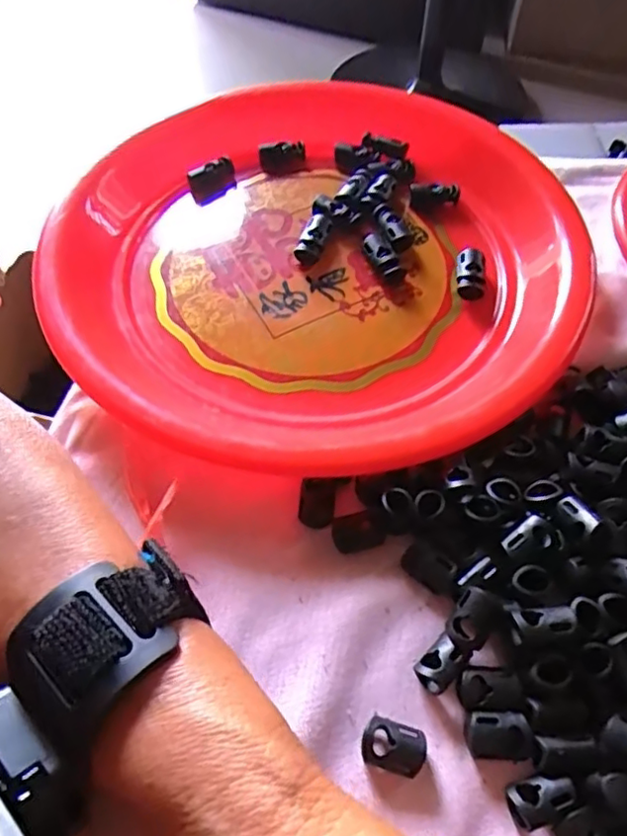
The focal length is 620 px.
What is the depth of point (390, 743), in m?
0.195
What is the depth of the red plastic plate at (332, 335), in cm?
30.8
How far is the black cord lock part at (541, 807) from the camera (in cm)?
18.9
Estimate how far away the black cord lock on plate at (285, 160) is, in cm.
36.2
